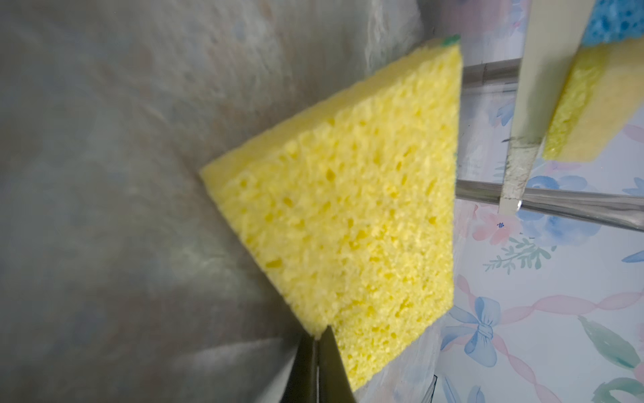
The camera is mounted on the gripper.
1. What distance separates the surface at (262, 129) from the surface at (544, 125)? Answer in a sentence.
As the crow flies, the surface at (262, 129) to the surface at (544, 125) is 14.1 cm.
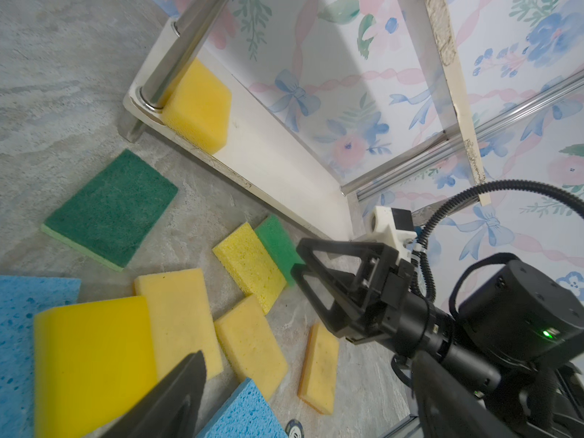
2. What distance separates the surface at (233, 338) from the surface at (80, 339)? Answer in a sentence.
As the crow flies, the surface at (233, 338) to the surface at (80, 339) is 15.5 cm.
